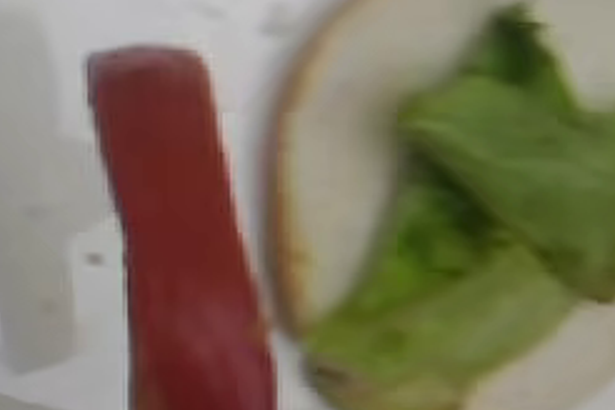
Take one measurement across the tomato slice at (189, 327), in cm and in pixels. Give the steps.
Actual span ≈ 1.2 cm
Opposite edges: (131, 333), (263, 320)
Span in the image = √((263 − 131)² + (333 − 320)²) = 133 px
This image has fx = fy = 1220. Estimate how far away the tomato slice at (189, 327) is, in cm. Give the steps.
Depth = focal length × actual span / span in the image = 1220 × 1.2 / 133 = 11.0 cm
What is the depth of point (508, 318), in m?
0.223
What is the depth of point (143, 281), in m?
0.109
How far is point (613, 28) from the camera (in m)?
0.228
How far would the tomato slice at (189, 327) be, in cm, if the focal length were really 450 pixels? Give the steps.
Depth = focal length × actual span / span in the image = 450 × 1.2 / 133 = 4.1 cm
